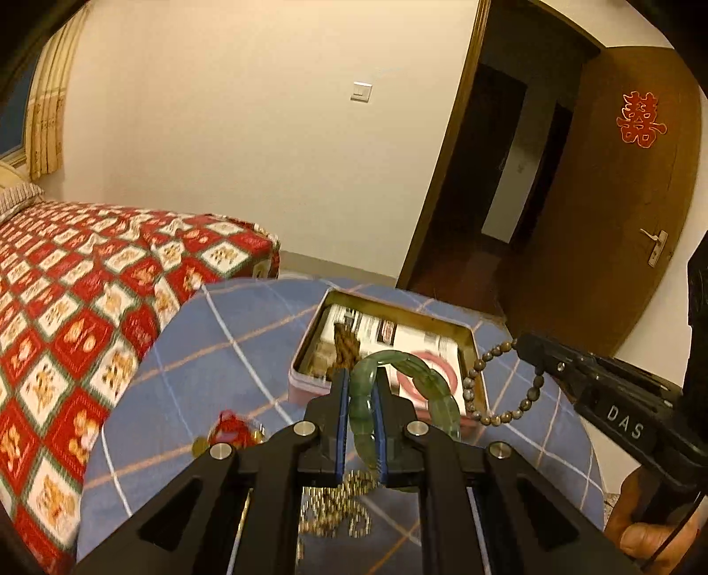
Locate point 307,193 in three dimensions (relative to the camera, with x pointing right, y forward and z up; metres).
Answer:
(-0.250, 1.303, 0.570)

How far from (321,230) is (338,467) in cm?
143.3

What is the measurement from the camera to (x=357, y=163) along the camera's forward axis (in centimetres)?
119.6

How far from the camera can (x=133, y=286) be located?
0.301 metres

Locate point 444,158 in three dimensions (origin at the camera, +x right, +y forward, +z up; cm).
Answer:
(42.4, 113.3, 70.8)

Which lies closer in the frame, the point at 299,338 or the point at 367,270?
the point at 299,338

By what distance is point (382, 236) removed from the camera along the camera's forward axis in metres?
1.412

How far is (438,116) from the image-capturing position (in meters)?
1.016

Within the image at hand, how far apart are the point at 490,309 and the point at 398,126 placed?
51.22 inches

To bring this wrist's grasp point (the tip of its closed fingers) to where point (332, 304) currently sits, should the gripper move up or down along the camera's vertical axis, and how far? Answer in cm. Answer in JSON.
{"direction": "up", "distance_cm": 3.5}

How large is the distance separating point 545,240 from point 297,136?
1508 mm

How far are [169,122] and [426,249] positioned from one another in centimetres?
217.1

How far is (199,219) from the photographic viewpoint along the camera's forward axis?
0.562 meters

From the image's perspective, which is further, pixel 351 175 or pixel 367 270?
pixel 367 270

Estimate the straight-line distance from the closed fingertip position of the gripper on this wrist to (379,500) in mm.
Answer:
143

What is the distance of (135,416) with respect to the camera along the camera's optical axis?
0.174 m

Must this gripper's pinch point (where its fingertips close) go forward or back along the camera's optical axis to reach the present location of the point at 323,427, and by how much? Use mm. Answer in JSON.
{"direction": "back", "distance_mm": 49}

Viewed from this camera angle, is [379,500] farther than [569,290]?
No

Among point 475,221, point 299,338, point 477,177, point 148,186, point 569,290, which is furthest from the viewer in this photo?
point 475,221

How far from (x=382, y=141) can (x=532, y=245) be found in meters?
1.137

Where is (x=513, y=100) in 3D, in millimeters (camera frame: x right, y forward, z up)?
(1664, 1900, 2170)

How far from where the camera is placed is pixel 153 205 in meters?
1.349

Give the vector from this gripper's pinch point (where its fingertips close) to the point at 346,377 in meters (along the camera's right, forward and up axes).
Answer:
(-0.004, -0.017, 0.004)

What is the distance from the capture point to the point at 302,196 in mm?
1311

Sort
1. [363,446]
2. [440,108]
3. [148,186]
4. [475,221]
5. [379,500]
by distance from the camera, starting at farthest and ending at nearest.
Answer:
[475,221] → [148,186] → [440,108] → [379,500] → [363,446]

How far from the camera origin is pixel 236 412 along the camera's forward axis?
225 mm

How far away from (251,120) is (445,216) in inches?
90.81
